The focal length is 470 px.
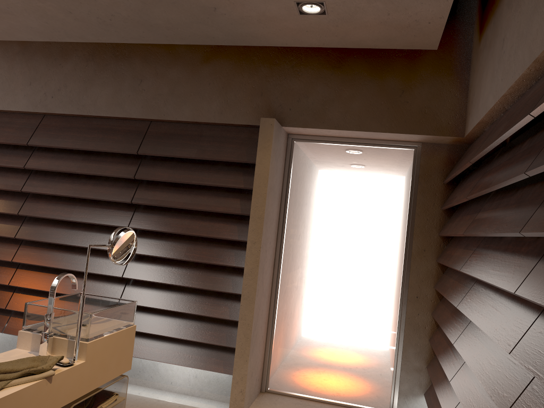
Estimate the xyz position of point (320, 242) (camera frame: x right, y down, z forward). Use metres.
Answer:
(0.37, 0.30, 3.61)

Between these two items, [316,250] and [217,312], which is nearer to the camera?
[217,312]

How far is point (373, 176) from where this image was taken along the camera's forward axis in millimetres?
3558

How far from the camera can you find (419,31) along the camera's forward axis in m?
2.76

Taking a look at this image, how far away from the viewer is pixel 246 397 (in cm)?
316

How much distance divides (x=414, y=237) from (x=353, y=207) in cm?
49

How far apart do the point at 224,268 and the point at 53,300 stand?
156cm

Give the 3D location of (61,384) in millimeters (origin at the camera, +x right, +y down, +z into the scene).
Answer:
(-841, 724, 1887)

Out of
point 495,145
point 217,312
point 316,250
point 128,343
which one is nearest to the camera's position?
point 495,145

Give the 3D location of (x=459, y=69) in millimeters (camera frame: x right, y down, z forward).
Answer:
(1274, -916, 3205)

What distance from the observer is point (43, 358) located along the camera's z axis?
186 centimetres

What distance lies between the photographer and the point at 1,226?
12.7 ft

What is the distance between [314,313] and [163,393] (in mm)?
1287

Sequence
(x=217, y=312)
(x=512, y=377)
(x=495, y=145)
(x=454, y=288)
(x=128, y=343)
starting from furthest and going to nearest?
1. (x=217, y=312)
2. (x=454, y=288)
3. (x=128, y=343)
4. (x=495, y=145)
5. (x=512, y=377)

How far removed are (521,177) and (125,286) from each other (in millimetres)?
2938

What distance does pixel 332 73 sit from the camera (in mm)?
3392

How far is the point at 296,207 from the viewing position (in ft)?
12.0

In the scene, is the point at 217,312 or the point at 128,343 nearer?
the point at 128,343

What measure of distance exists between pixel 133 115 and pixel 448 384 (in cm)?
291

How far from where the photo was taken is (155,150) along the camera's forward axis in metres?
3.58

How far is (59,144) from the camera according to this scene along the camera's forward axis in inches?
148

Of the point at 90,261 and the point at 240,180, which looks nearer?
the point at 240,180

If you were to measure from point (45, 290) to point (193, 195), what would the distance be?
140 centimetres
